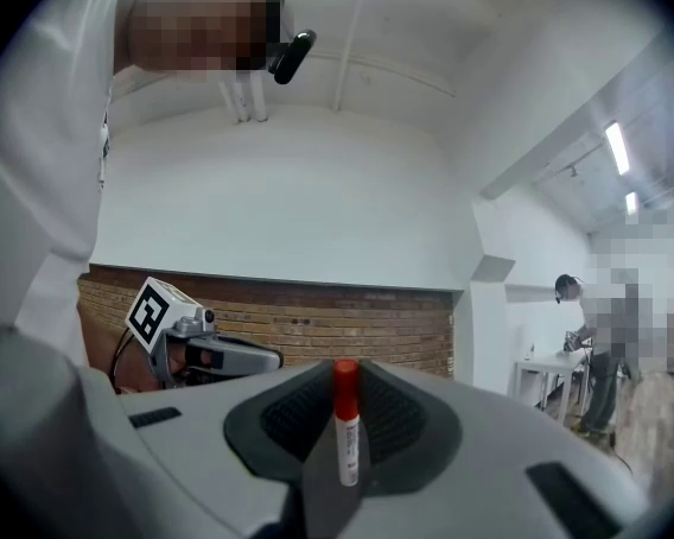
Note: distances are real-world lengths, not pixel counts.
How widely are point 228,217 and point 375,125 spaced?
1544 millimetres

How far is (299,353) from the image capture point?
1001mm

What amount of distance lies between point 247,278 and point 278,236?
0.30 metres

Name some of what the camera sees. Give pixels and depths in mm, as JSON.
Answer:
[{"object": "brick wall", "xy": [355, 325], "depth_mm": 1085}]

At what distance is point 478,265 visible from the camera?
992 millimetres

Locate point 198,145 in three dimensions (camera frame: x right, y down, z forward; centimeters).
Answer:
(-118.5, -106.1, 114.4)

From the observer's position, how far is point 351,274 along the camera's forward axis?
3.342 ft

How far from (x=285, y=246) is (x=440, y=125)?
6.532 ft

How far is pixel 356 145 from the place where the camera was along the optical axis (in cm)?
131.1

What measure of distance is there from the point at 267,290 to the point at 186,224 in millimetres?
697

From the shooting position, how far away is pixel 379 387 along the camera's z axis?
83 mm

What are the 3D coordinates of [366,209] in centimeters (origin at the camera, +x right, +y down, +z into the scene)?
(19.1, -39.8, 114.7)

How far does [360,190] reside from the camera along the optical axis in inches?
46.55

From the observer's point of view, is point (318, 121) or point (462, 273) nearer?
point (462, 273)

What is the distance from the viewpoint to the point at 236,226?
39.50 inches

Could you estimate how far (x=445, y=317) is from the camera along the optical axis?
3.871 feet

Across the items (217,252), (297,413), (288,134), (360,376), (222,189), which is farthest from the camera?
(288,134)

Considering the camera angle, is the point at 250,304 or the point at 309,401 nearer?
the point at 309,401
